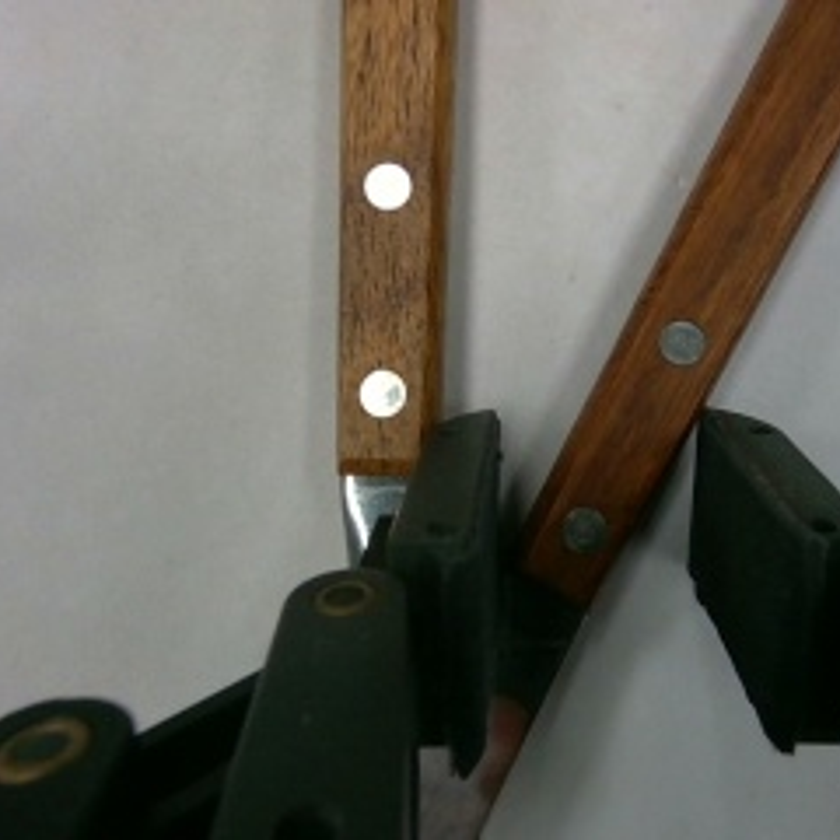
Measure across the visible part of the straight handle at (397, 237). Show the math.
Actual size ≈ 1.1 cm
Edges: (342, 236), (444, 239)
Apparent size = √((444 − 342)² + (239 − 236)²) = 102 px
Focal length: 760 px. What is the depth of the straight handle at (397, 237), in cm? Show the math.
Distance = focal length × actual size ÷ apparent size = 760 × 1.1 ÷ 102 = 8.2 cm
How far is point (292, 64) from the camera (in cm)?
10.9
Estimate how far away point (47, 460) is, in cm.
10.9
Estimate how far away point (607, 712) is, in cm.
11.0
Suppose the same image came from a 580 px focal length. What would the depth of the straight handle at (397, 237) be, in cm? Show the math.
Distance = focal length × actual size ÷ apparent size = 580 × 1.1 ÷ 102 = 6.3 cm
